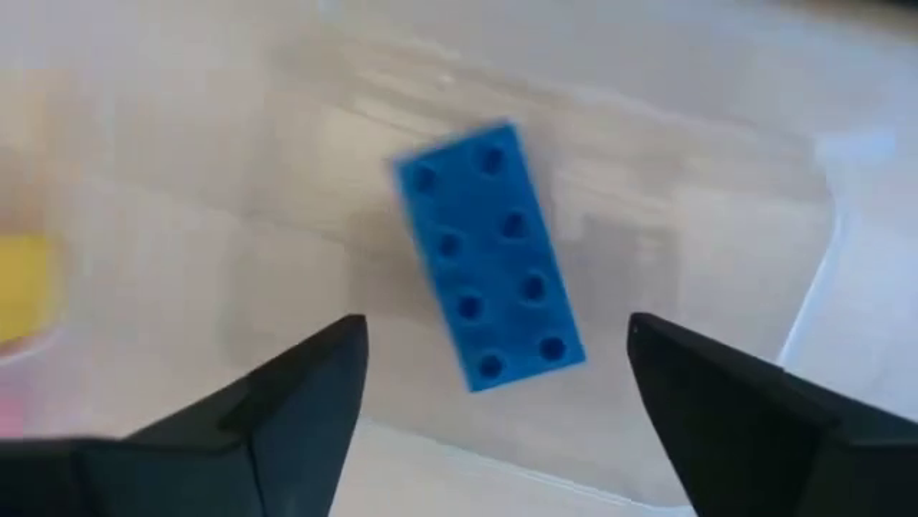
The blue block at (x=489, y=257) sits 2 cm from the gripper's fingertips.
